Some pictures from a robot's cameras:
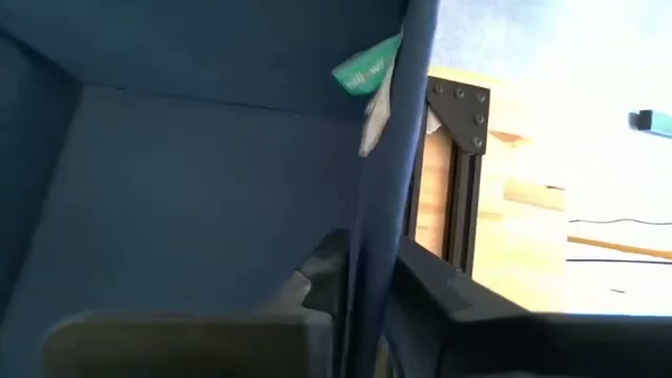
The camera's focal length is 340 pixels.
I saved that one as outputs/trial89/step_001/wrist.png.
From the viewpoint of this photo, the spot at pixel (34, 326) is 246 millimeters away.
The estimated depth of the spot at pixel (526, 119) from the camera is 343 millimeters.
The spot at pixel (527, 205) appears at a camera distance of 337 millimeters.
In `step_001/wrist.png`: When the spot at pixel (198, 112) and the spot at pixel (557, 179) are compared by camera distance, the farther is the spot at pixel (557, 179).
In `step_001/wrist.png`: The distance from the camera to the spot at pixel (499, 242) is 327 millimeters.
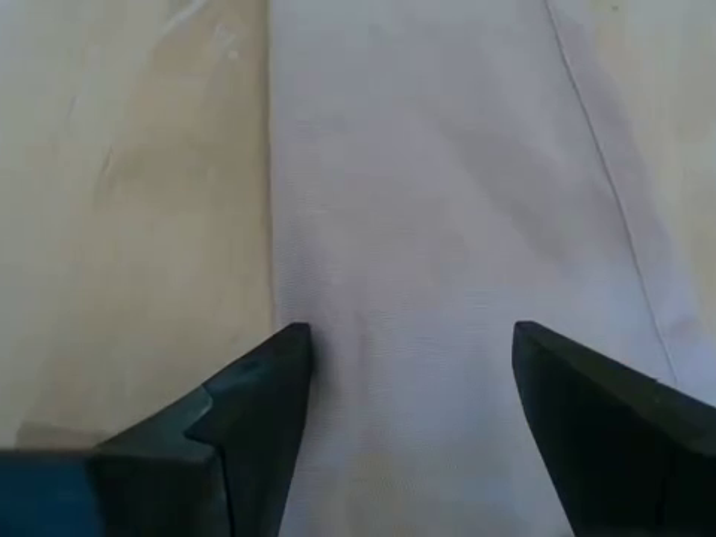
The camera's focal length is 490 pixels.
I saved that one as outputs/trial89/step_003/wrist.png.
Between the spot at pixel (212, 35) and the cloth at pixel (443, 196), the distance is 75 millimeters.
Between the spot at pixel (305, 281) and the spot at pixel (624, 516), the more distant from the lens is the spot at pixel (305, 281).
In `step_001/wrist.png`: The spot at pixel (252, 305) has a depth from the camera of 249 millimeters.
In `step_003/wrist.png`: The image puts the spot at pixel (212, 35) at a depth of 129 millimeters.
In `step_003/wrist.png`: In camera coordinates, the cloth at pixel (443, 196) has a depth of 132 millimeters.
